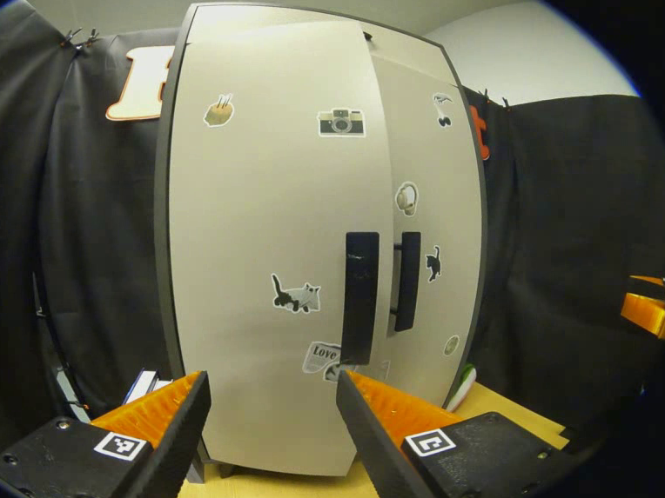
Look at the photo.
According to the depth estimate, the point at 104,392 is 504 millimeters from the camera.
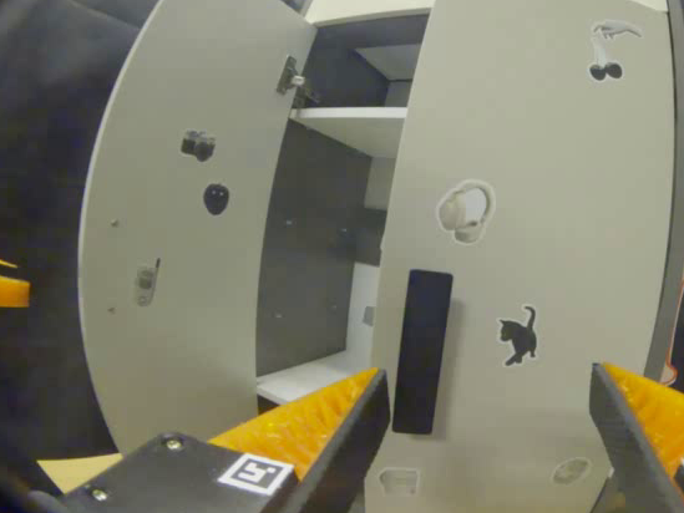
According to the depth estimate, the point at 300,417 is 122 millimeters from the camera.
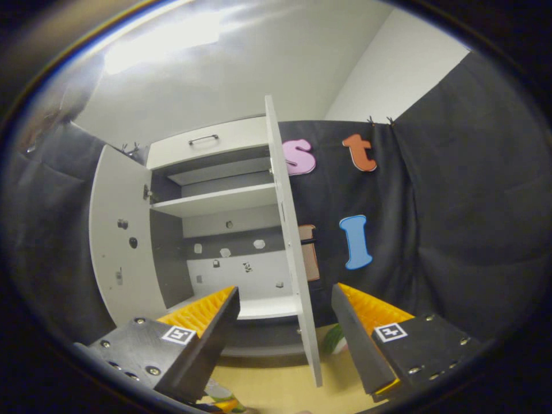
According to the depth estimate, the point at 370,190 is 917 millimeters from the camera.
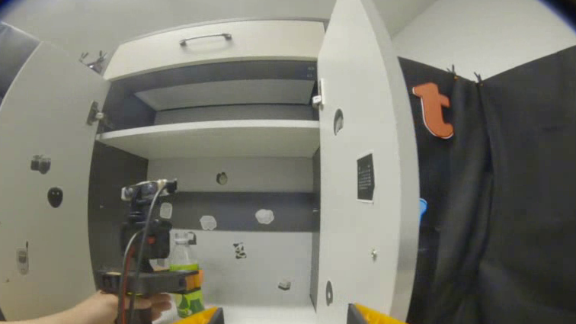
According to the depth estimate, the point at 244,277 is 621 millimeters from the camera.
